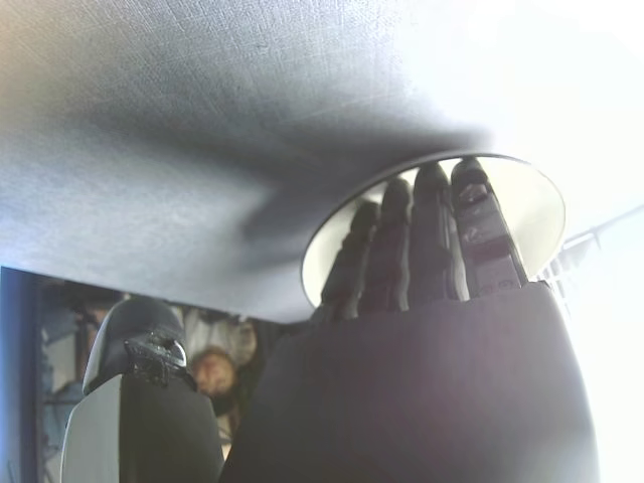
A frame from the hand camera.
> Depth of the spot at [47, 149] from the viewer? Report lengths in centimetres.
13.2 centimetres
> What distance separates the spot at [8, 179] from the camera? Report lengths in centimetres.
14.4 centimetres
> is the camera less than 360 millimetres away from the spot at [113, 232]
yes
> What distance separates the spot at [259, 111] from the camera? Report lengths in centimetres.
13.3 centimetres
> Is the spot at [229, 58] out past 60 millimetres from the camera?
yes
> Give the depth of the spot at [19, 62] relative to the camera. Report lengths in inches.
3.9 inches
